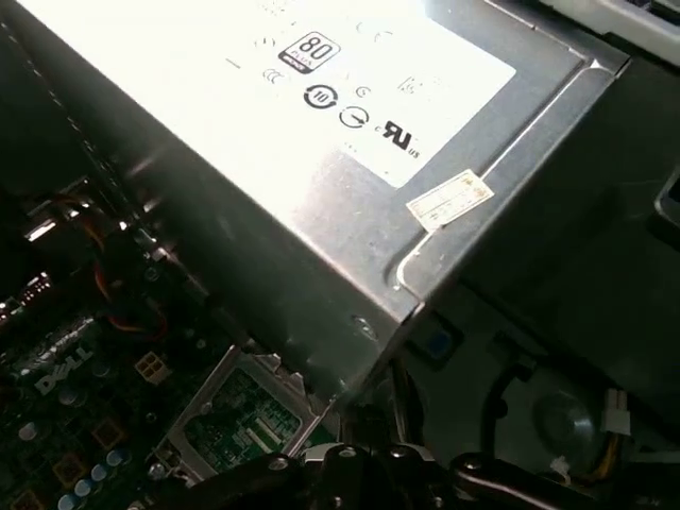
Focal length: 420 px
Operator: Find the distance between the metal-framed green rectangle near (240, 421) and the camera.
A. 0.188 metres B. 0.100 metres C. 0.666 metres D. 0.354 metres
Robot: A
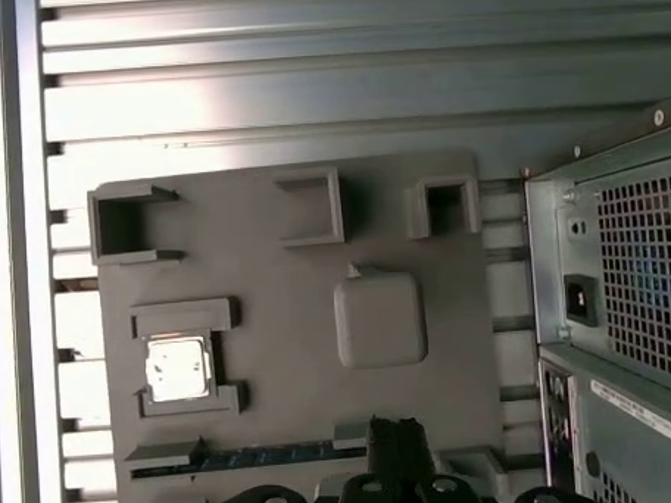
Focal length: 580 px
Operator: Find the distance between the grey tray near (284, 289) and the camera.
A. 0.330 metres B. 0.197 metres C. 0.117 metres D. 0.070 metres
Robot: A
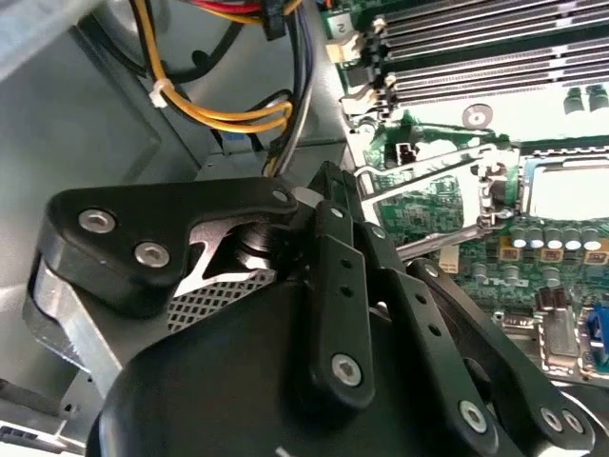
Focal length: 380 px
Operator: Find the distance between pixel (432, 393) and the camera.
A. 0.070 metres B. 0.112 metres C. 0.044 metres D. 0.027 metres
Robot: A
